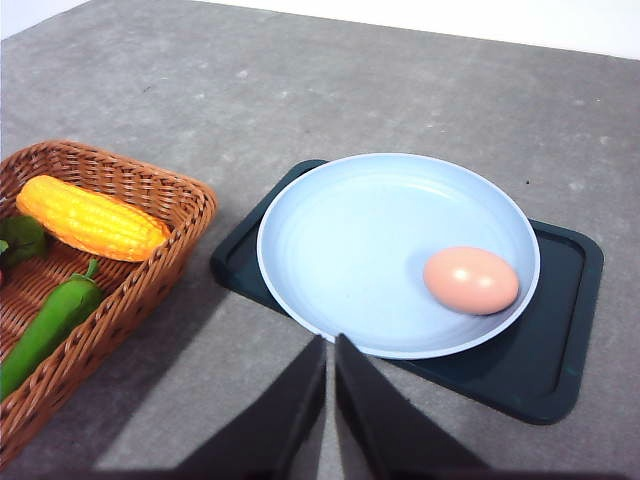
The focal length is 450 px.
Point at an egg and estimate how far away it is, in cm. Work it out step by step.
Position in the image: (467, 279)
Edge pixels: (423, 270), (518, 289)
Size in the image = √((518 - 423)² + (289 - 270)²) = 97 px
Actual size ≈ 5.9 cm
Depth = focal length · actual size / size in the image = 450 · 5.9 / 97 = 27.4 cm
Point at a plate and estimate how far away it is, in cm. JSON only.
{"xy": [352, 230], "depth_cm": 36.3}
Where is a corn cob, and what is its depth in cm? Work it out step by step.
Position in the image: (94, 222)
Edge pixels: (81, 249), (100, 193)
Size in the image = √((100 - 81)² + (249 - 193)²) = 59 px
Actual size ≈ 4.4 cm
Depth = focal length · actual size / size in the image = 450 · 4.4 / 59 = 33.6 cm
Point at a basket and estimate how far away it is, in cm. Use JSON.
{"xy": [176, 199], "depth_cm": 34.2}
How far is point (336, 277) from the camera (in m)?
0.332
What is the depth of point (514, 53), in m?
0.581
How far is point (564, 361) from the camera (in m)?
0.280
